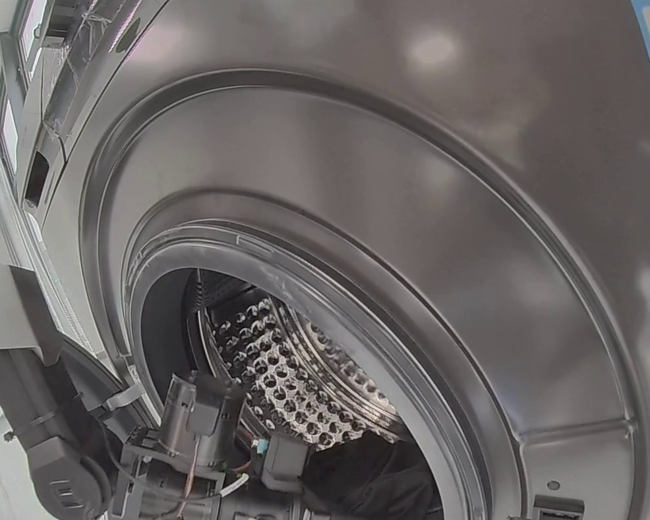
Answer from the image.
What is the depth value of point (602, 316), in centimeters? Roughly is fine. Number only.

8

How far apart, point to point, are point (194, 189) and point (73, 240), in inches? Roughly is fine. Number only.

8

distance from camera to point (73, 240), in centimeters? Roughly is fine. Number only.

28

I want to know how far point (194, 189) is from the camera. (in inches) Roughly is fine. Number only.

7

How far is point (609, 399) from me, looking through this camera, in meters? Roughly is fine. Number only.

0.08

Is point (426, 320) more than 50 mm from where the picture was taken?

yes

